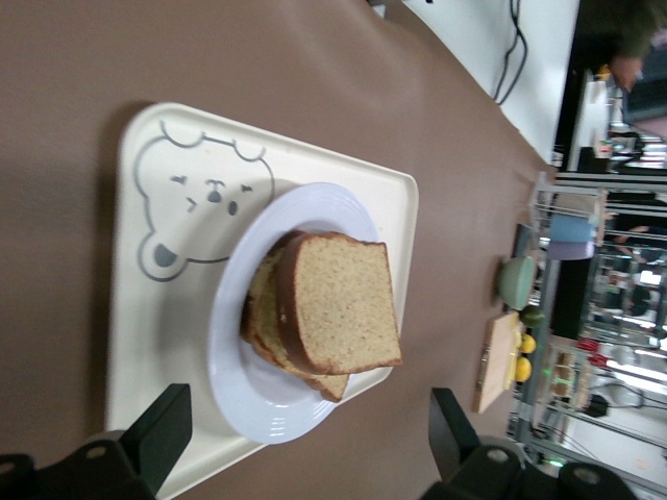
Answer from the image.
Relative to the jaws, the side-to-side position of the slice located at [339, 328] is 12 millimetres to the right.
Measured at the fingertips, my distance to the tray located at [174, 145] is 184 millimetres.
The side offset from the fingertips to the plate located at [267, 403] works out to 46 millimetres to the left.
